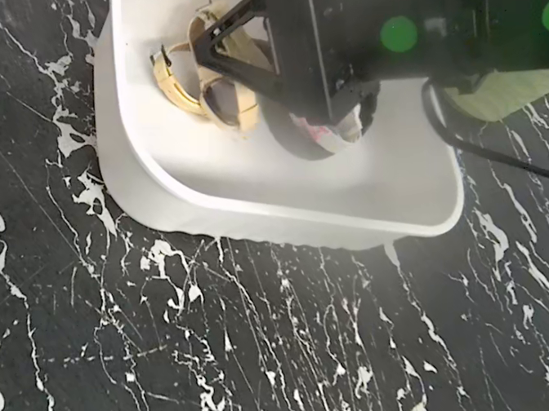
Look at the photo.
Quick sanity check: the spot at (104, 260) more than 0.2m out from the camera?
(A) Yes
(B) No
(A) Yes
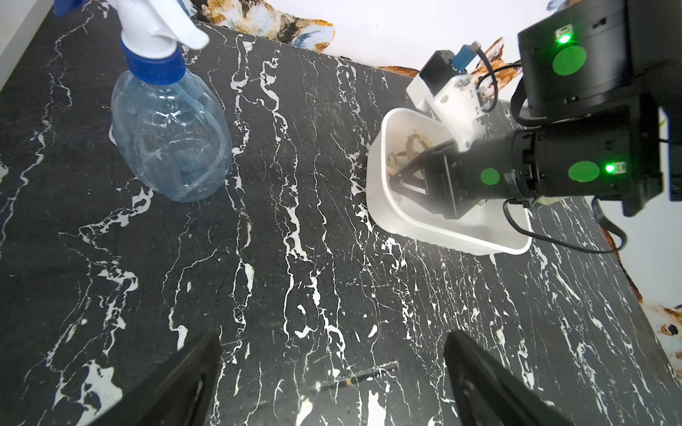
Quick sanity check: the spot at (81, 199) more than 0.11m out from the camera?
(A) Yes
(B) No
(A) Yes
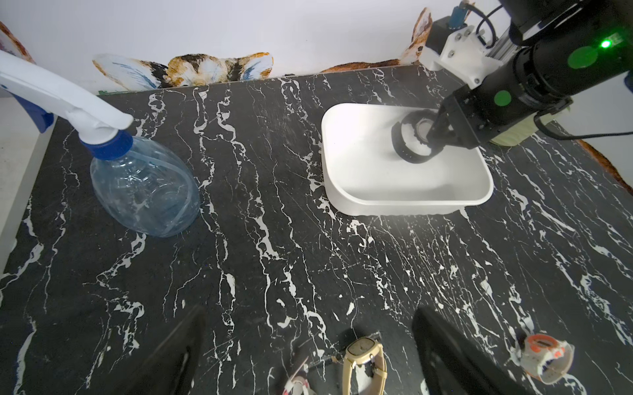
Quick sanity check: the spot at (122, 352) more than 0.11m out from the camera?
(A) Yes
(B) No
(A) Yes
